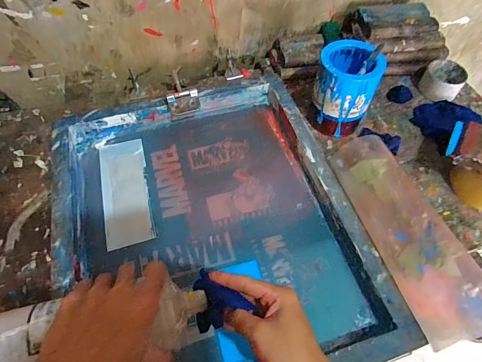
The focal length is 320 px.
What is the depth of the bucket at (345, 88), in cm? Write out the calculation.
Edges: (347, 39), (347, 136)
Physical span ≈ 18.3 cm
Span in pixels = 136 - 39 = 97 px
Distance = focal length * physical span / span in pixels = 320 * 18.3 / 97 = 60.4 cm
